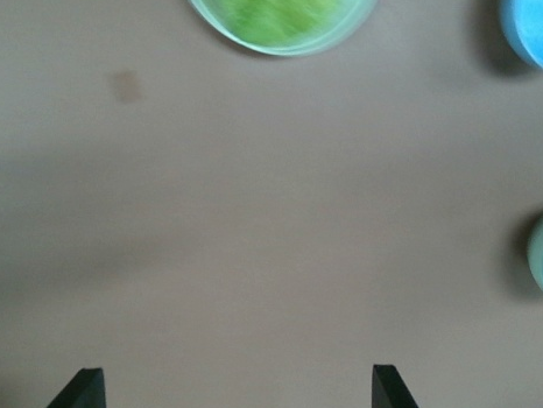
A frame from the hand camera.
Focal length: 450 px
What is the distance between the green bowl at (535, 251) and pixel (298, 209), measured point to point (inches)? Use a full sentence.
Pixel (298, 209) lies at a distance from the green bowl at (535, 251) of about 11.9 in.
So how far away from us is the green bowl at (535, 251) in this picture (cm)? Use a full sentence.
The z-distance from the camera to the green bowl at (535, 251) is 55.4 cm.
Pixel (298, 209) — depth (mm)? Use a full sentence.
From where the picture was taken, pixel (298, 209) is about 507 mm away.
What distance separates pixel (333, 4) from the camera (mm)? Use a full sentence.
Looking through the camera, pixel (333, 4) is about 425 mm away.
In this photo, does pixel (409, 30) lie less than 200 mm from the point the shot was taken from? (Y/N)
N
